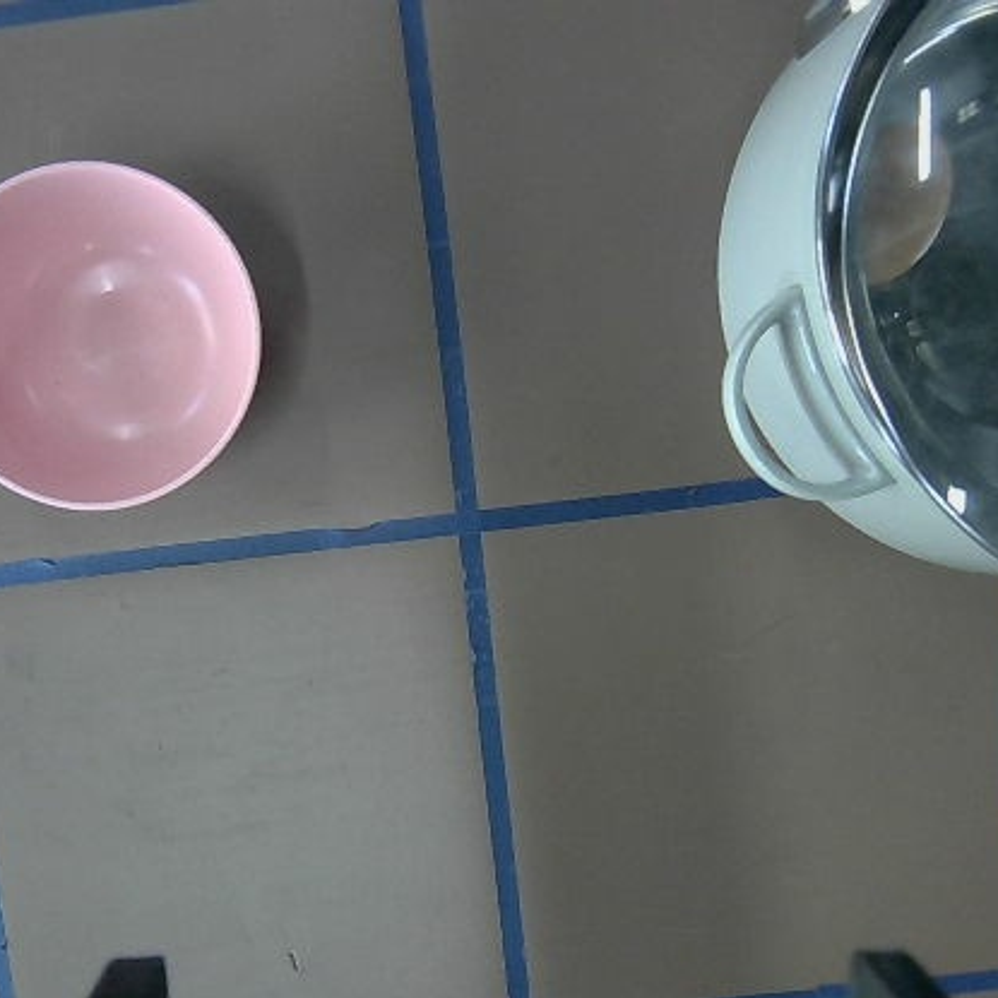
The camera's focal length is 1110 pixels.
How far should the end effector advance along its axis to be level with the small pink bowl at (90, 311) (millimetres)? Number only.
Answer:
335
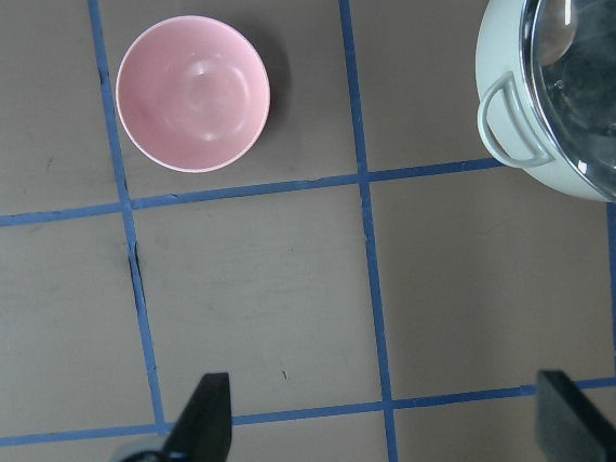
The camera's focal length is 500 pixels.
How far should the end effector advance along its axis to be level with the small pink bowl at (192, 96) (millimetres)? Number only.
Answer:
336
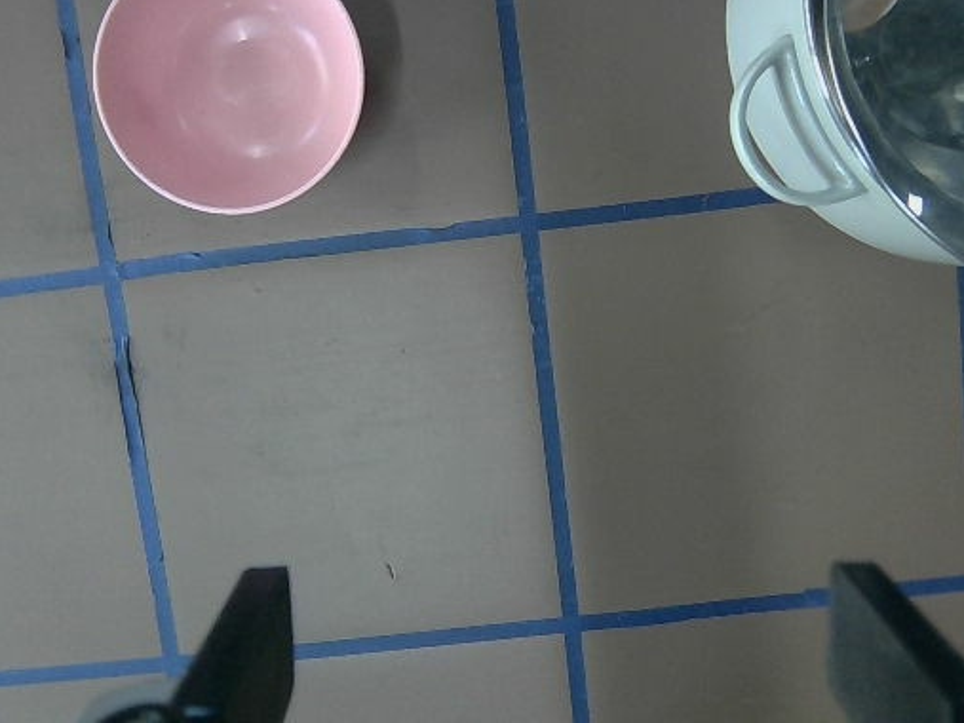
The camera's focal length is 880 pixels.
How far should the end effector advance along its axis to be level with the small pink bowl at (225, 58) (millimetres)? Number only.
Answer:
334
